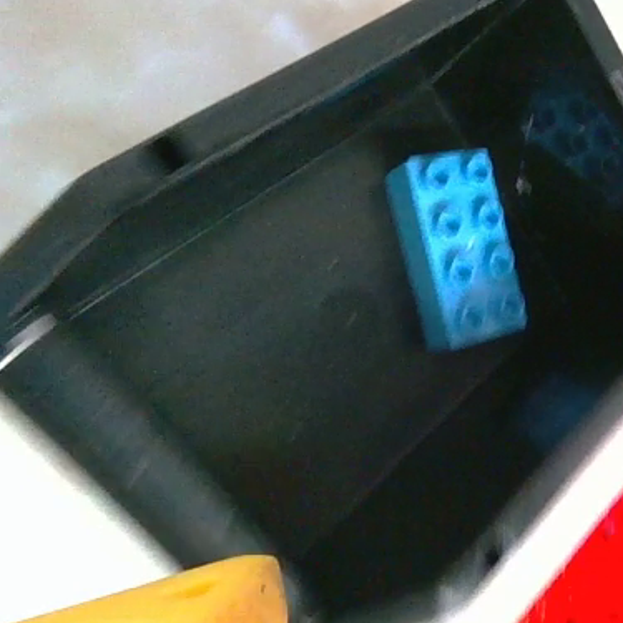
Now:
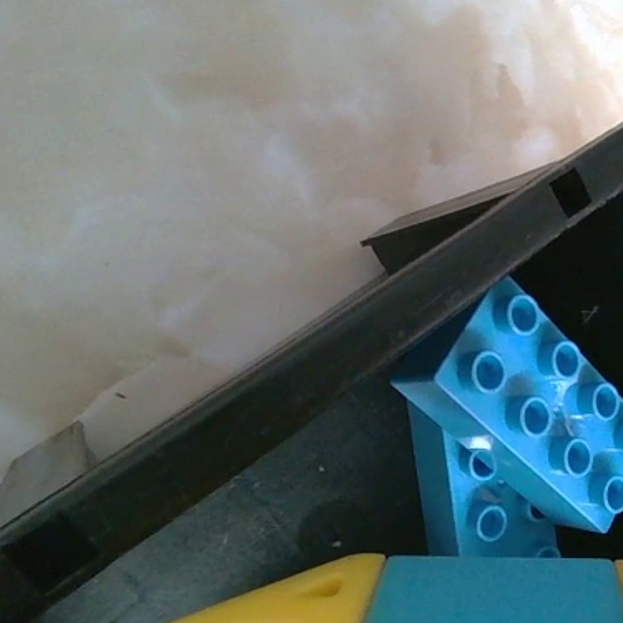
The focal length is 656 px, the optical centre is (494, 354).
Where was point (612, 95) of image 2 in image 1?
out of view
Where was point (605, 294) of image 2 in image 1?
[535, 102]
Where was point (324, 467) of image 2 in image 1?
[336, 258]
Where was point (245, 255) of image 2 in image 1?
hidden
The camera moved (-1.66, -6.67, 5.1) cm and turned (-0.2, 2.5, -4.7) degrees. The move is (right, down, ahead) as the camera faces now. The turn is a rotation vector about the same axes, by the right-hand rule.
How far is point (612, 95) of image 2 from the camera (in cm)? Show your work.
Match in image 1: out of view, so can't triangulate
Estimated depth ≈ 22.5 cm
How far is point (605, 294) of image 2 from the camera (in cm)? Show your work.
Match in image 1: (535, 102)
Lens distortion: small
Without the rotation = (535, 102) rotated by (0.2, -2.5, 4.7) degrees = (527, 103)
Disparity in y = 103 − 294 = -191 px
Pixels from centre = 103 − 354 = -251 px
Depth = (focal length × move down − pixels from centre × move ahead) / disparity = (656 × (-6.67) − (-251) × 5.1) / (-191) = (-4375.52 − (-1280.1)) / (-191) = -3095.42 / (-191) = 16.2 cm
